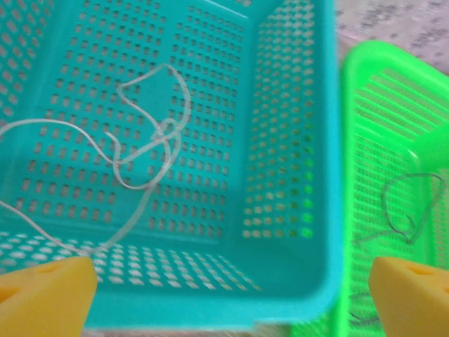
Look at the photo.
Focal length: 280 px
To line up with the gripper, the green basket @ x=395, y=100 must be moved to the left in this image.
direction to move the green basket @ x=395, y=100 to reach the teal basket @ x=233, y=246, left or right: left
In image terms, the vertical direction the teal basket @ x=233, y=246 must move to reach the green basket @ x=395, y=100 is up.
